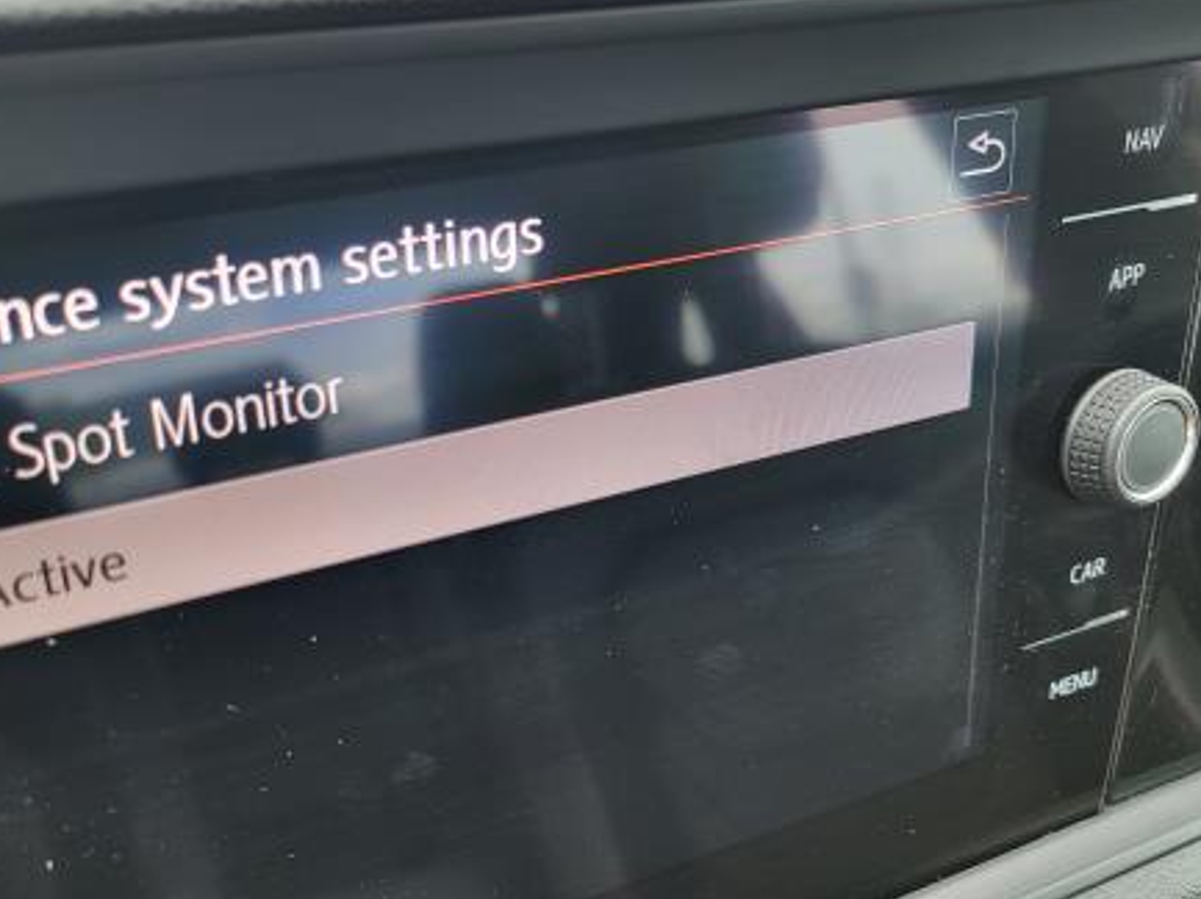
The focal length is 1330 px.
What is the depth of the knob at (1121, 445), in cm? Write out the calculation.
Edges: (1061, 437), (1200, 437)
Actual size ≈ 2.2 cm
Size in pixels = 1200 - 1061 = 139 px
Depth = focal length * actual size / size in pixels = 1330 * 2.2 / 139 = 21.1 cm
